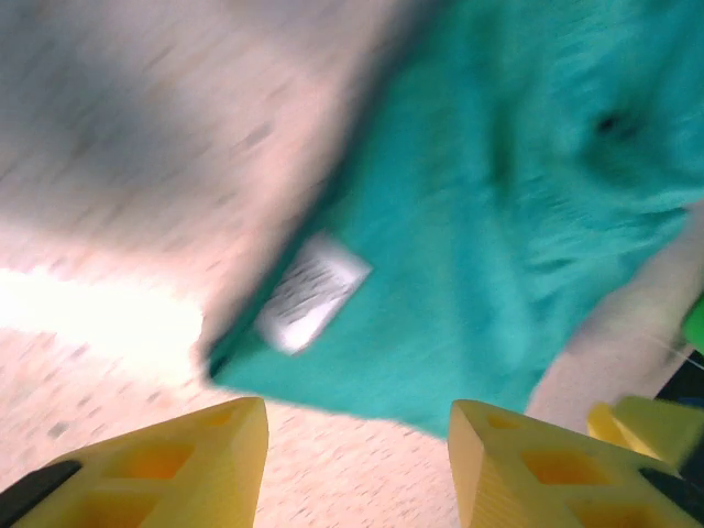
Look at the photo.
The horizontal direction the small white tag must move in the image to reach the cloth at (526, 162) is right.
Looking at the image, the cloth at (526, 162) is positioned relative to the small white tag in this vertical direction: up.
